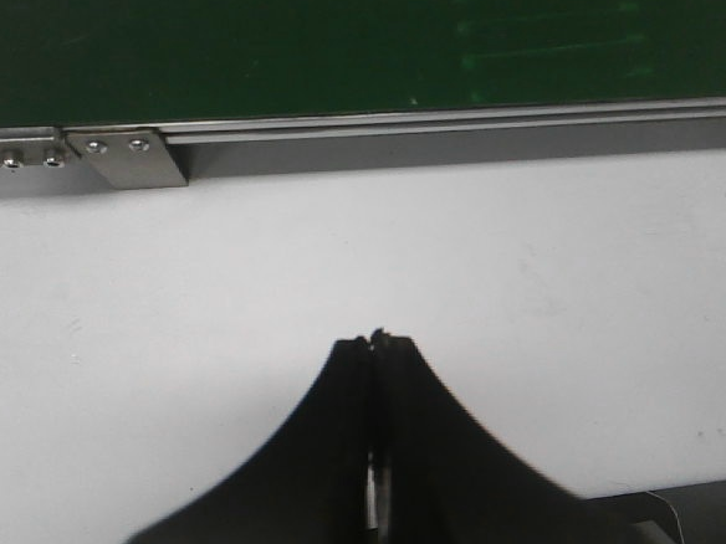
please estimate depth for pixel <501, 26>
Answer in meters. Return JSON.
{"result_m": 0.254}
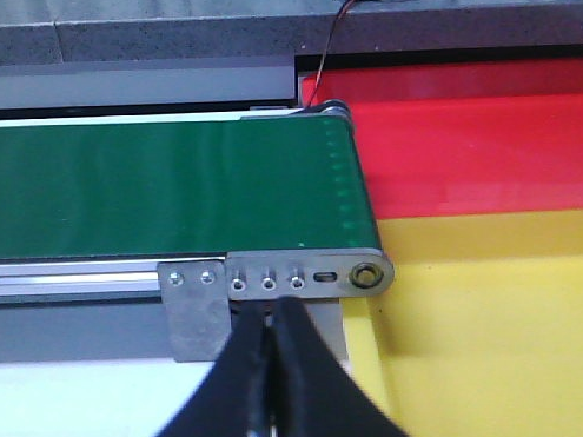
please estimate depth for pixel <72, 368>
Answer in meters. Return JSON.
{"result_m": 0.329}
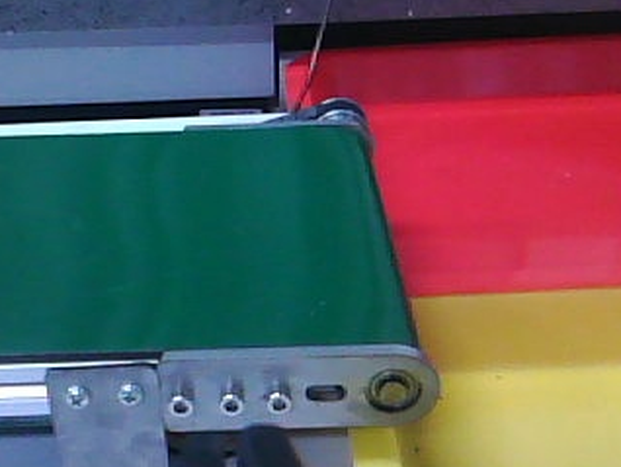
please estimate depth for pixel <332, 170>
Answer in meters. Return JSON.
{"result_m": 0.379}
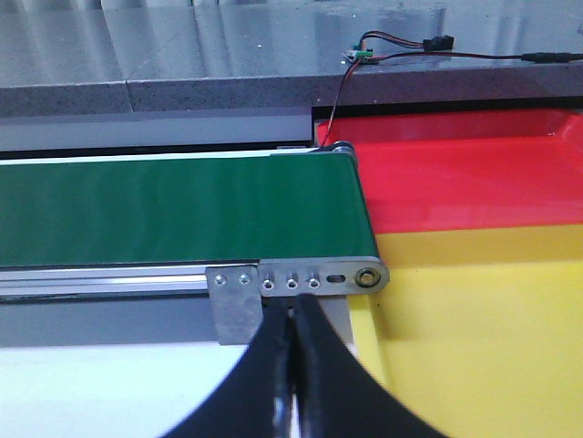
please estimate depth for pixel <199, 280>
Answer in meters. Return JSON.
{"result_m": 0.294}
